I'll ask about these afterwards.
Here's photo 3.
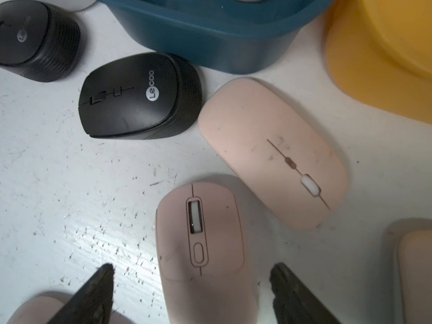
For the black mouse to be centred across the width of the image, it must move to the right.
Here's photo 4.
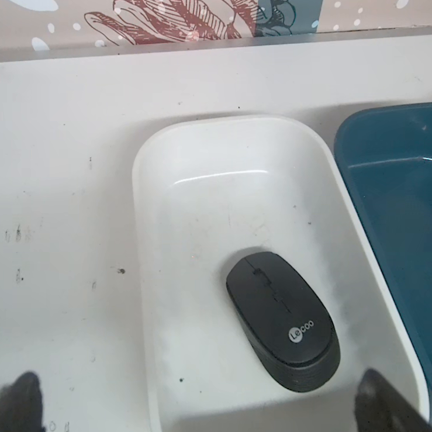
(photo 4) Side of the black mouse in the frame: right.
